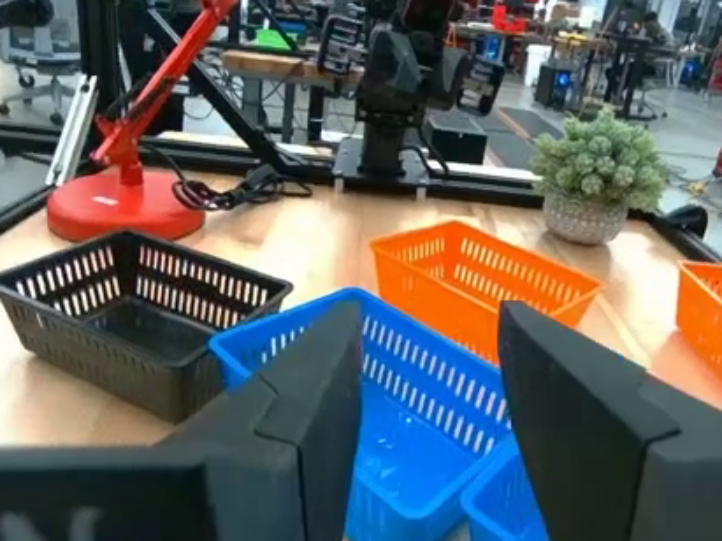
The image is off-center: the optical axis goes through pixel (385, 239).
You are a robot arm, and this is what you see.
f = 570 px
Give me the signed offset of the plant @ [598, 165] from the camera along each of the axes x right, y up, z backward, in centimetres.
(23.1, 7.6, -60.9)
